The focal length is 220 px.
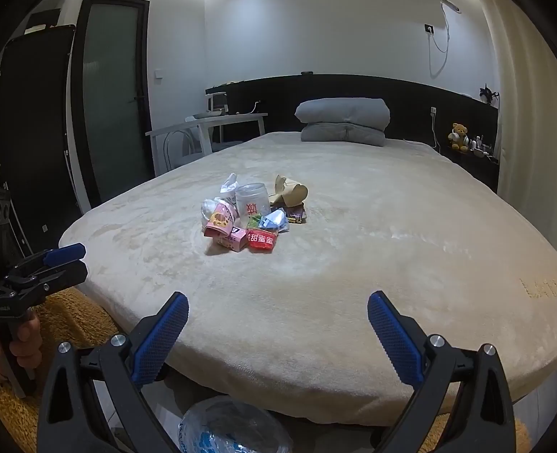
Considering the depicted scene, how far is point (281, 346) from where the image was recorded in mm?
216

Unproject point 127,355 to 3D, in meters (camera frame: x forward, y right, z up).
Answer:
(0.060, -0.058, -0.049)

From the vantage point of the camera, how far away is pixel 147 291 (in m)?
0.292

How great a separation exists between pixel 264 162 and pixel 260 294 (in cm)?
69.7

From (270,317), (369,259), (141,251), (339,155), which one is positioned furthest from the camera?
(339,155)

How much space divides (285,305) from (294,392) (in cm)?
10.9

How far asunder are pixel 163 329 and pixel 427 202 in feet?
1.928

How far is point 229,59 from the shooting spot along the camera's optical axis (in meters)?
1.833

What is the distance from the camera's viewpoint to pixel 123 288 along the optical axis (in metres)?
0.298

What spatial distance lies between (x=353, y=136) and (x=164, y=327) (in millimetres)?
1602

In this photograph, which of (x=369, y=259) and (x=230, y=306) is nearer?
(x=230, y=306)

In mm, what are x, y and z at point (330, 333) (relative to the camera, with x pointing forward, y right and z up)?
(220, 58, -117)

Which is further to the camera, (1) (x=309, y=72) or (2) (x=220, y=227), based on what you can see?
(1) (x=309, y=72)

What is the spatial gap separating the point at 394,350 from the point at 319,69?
221.2 centimetres

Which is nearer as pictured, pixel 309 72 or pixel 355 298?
pixel 355 298

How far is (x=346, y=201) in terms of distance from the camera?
479 mm

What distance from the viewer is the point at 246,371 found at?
21.3cm

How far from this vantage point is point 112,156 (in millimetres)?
1222

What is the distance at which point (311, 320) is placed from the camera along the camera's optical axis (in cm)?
23.5

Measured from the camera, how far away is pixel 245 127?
208.2 cm

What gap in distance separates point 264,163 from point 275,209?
0.451 meters

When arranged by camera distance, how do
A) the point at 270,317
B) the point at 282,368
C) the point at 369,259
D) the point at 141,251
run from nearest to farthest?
the point at 282,368, the point at 270,317, the point at 369,259, the point at 141,251

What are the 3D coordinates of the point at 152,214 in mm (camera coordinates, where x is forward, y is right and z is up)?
(480, -310, 32)
